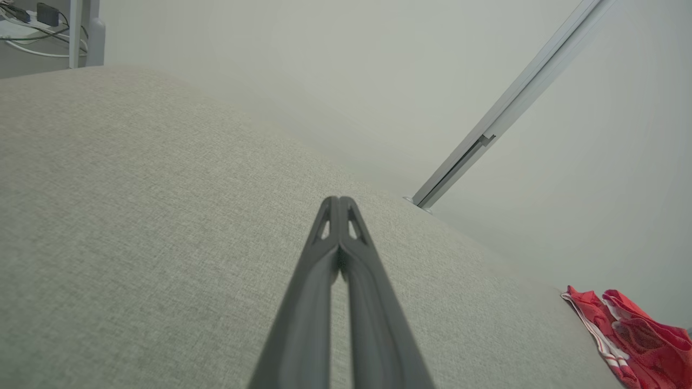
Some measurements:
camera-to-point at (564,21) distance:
532 mm
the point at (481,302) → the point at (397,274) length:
129 mm
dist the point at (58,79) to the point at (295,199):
296 mm
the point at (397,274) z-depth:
288 mm
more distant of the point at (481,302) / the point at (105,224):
the point at (481,302)
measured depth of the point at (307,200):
314 mm
